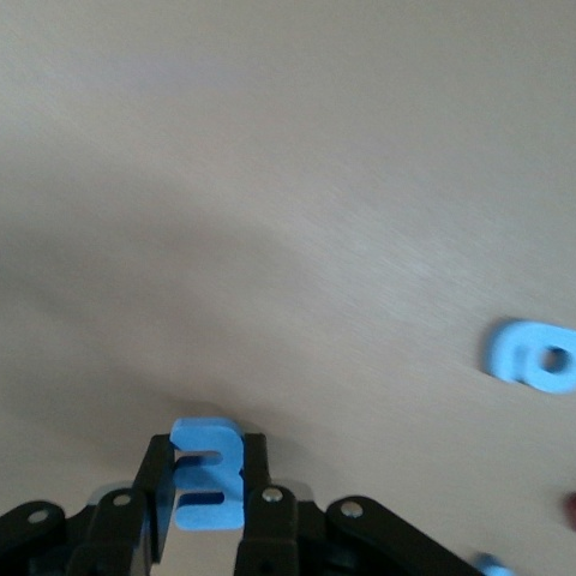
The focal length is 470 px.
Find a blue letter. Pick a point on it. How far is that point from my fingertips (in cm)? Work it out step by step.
Where the fingertips would meet: at (208, 459), depth ≈ 16.4 cm
Blue letter: at (208, 474), depth ≈ 15.7 cm
Ahead = object depth - fingertip depth = 15.7 - 16.4 = -0.7 cm
Right of the fingertips ≈ 0.0 cm
Down from the fingertips ≈ 0.3 cm
Total distance = sqrt(ahead^2 + right^2 + down^2) = sqrt((-0.7)^2 + 0.0^2 + 0.3^2) = 0.8 cm
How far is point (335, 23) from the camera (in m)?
0.155
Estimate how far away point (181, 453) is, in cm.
16.2
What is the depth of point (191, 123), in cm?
15.8
